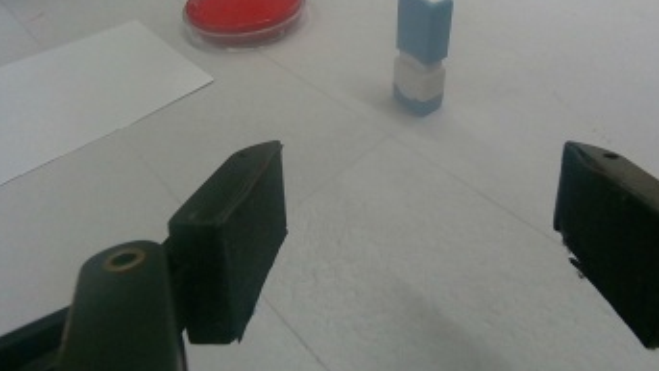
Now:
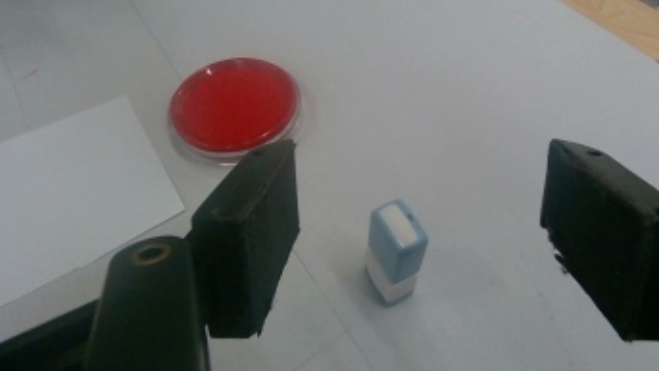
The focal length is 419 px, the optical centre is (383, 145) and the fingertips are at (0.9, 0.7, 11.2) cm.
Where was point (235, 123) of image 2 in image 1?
[249, 14]
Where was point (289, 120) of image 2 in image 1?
[297, 13]
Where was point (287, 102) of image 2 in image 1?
out of view
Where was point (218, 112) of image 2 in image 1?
[231, 9]
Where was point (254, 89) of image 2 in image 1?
out of view
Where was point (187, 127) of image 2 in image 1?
[203, 21]
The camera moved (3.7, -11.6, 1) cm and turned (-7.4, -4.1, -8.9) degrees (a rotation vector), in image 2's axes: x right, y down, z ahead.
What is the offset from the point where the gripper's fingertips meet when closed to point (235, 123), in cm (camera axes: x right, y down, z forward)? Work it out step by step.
In image 1: (249, 14)
Lens distortion: small
Corrected for the turn = (249, 14) rotated by (7.4, 4.1, 8.9) degrees = (302, -63)
Shift in y = -63 - 123 = -186 px
Pixels from centre = -63 - 145 = -208 px
Depth = (focal length * move down - pixels from centre * move ahead) / shift = (419 * (-11.6) - (-208) * 1) / (-186) = (-4860.4 - (-208)) / (-186) = -4652.4 / (-186) = 25.0 cm
Right of the camera = (x - centre x) * depth / focal length = (235 - 383) * 25.0 / 419 = -8.8 cm
Down from the camera = (y - centre y) * depth / focal length = (123 - 145) * 25.0 / 419 = -1.3 cm
From the fingertips = (right, down, depth) - fingertips = (-8.8, -1.3, 25.0) - (0.9, 0.7, 11.2) = (-9.7, -2.0, 13.8) cm
Between the fingers? no
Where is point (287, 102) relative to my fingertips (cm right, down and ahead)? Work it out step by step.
In image 1: out of view, so can't triangulate
Depth by eye ≈ 25.9 cm
Right of the camera = (x - centre x) * depth / focal length = (287 - 383) * 25.9 / 419 = -5.9 cm
Down from the camera = (y - centre y) * depth / focal length = (102 - 145) * 25.9 / 419 = -2.7 cm
From the fingertips = (right, down, depth) - fingertips = (-5.9, -2.7, 25.9) - (0.9, 0.7, 11.2) = (-6.8, -3.4, 14.7) cm
Between the fingers? no
